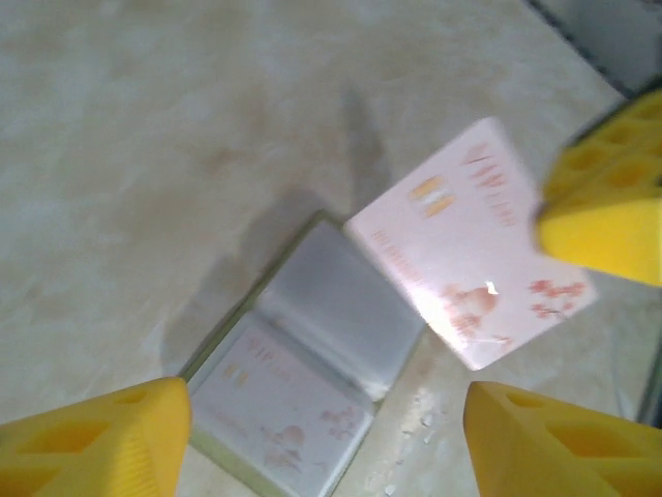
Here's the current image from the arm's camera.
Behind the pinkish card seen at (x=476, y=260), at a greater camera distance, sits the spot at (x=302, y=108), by 163 millimeters.
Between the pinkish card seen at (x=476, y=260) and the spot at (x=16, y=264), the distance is 228 millimeters.
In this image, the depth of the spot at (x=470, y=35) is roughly 389 millimeters.
